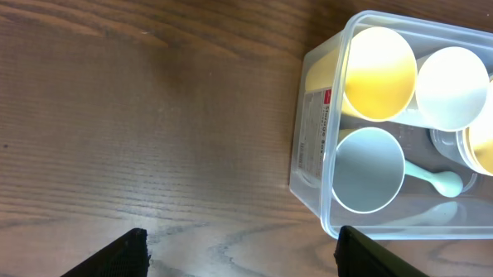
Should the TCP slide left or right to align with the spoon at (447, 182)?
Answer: right
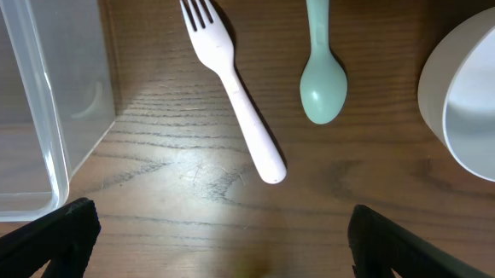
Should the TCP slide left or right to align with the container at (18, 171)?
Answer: left
